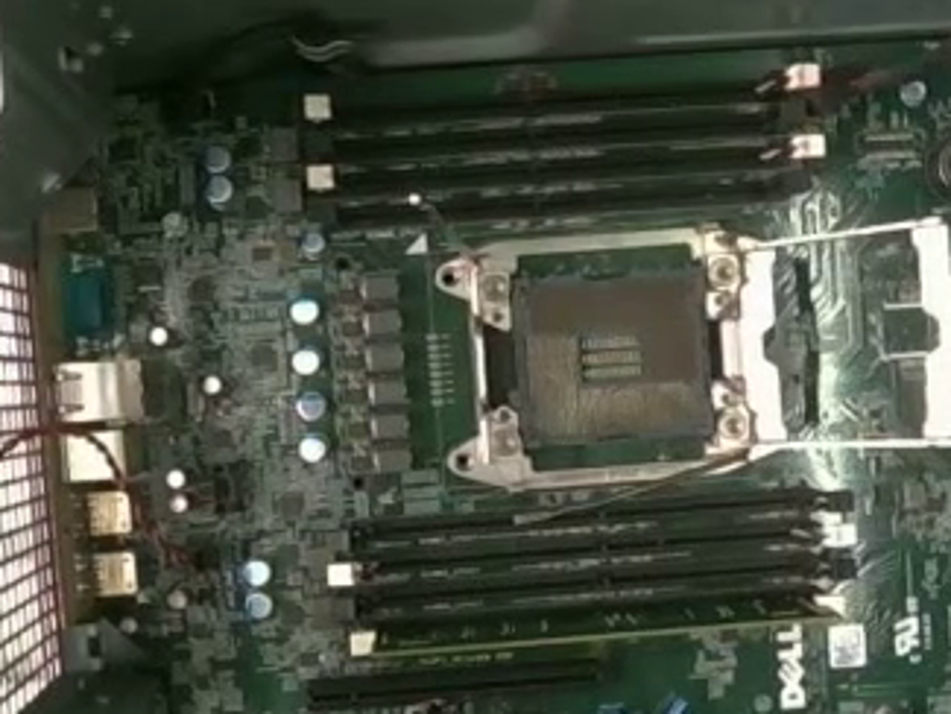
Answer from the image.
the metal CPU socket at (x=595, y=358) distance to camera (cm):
35.0
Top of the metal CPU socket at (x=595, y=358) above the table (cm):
1.8
